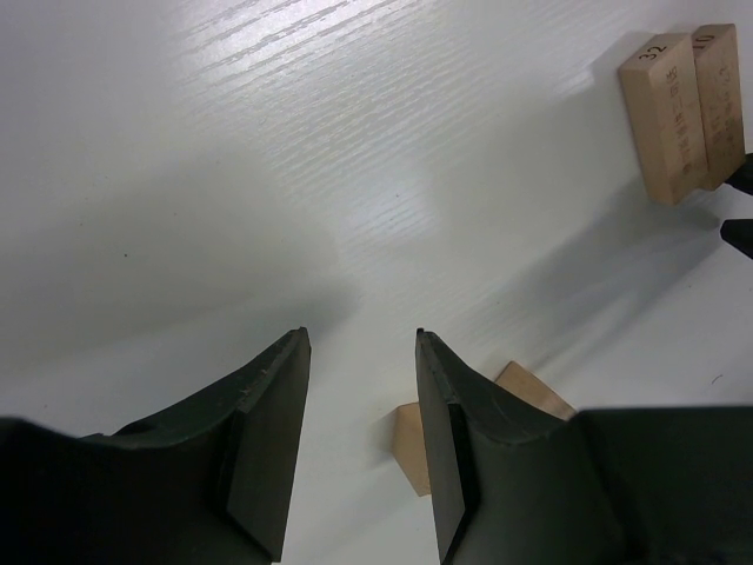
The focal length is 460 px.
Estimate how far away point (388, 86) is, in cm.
15.5
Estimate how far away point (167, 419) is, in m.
0.076
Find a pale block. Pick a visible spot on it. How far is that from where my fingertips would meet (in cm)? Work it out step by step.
Where the fingertips would meet: at (359, 340), depth ≈ 14.9 cm
Pale block: at (657, 77), depth ≈ 18.6 cm
Forward = object depth - fingertip depth = 18.6 - 14.9 = 3.7 cm
Right of the fingertips ≈ 11.9 cm
Down from the fingertips ≈ -10.2 cm
Total distance = sqrt(forward^2 + right^2 + down^2) = sqrt(3.7^2 + 11.9^2 + (-10.2)^2) = 16.1 cm
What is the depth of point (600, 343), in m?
0.269
